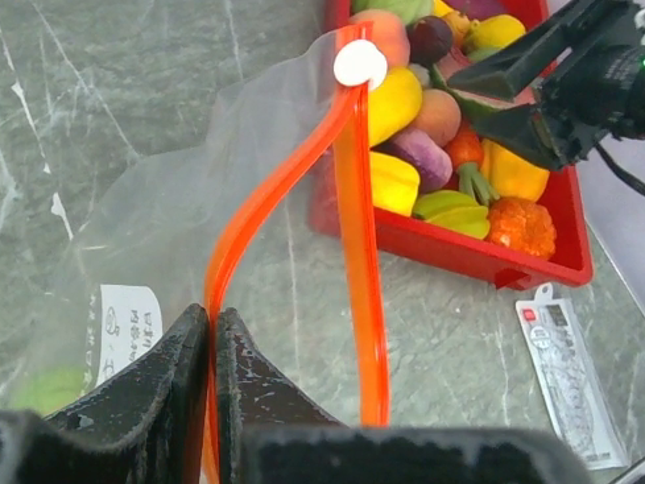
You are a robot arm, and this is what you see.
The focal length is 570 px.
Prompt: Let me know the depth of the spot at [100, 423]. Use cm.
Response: 7.1 cm

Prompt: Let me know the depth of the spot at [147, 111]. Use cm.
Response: 52.7 cm

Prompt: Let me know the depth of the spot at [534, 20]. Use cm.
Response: 76.9 cm

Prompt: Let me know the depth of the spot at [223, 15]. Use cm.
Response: 62.3 cm

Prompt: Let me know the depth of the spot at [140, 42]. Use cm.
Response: 55.7 cm

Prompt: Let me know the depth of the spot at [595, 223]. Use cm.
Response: 81.4 cm

